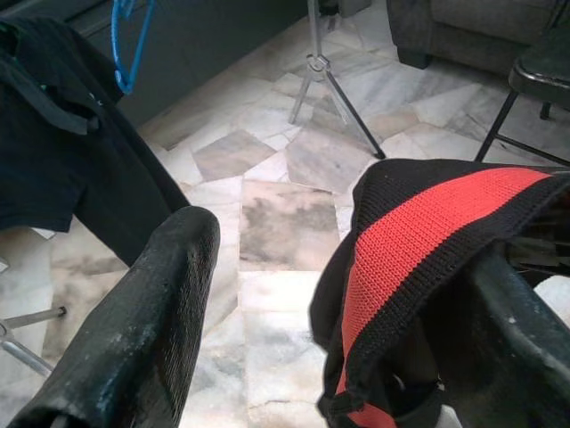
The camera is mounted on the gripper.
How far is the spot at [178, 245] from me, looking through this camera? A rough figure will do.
Depth: 7 centimetres.
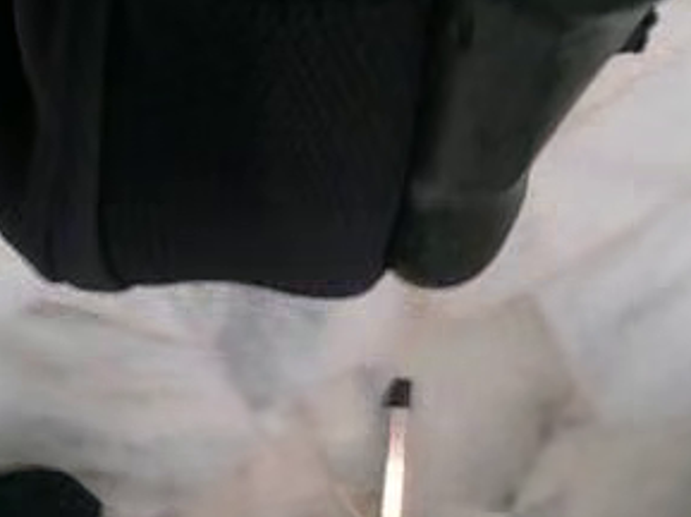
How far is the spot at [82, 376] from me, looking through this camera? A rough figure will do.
Depth: 97 centimetres.
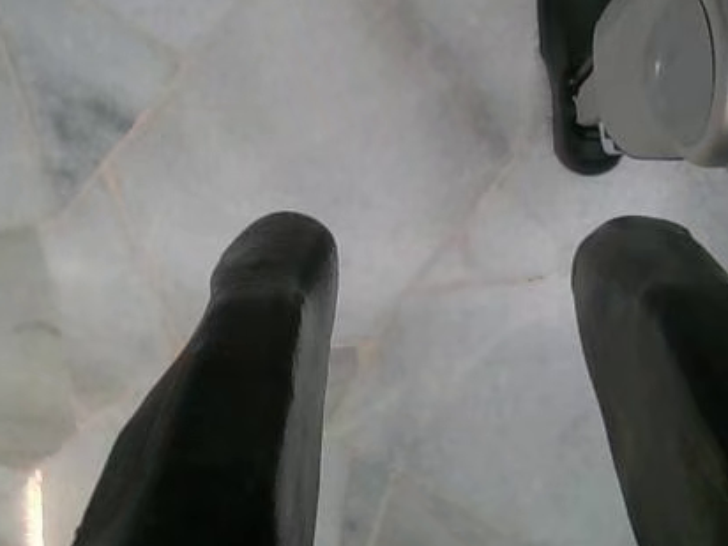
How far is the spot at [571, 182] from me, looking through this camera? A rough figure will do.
Depth: 59 centimetres.
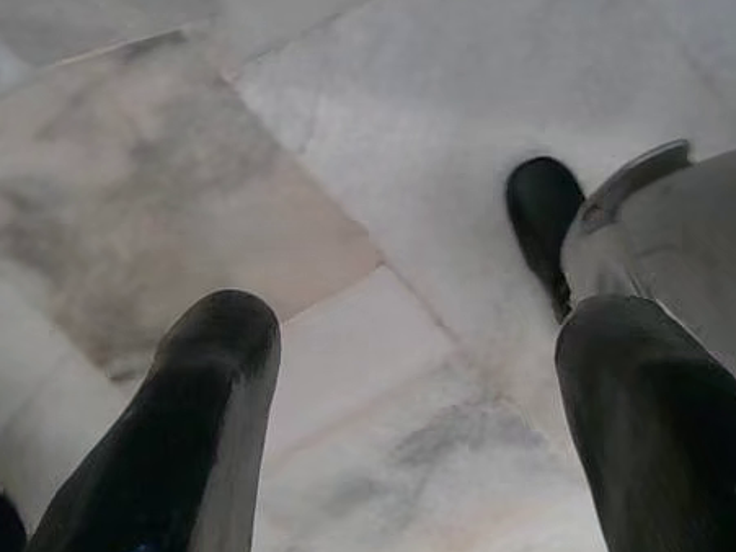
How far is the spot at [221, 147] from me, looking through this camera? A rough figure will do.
Depth: 62 centimetres.
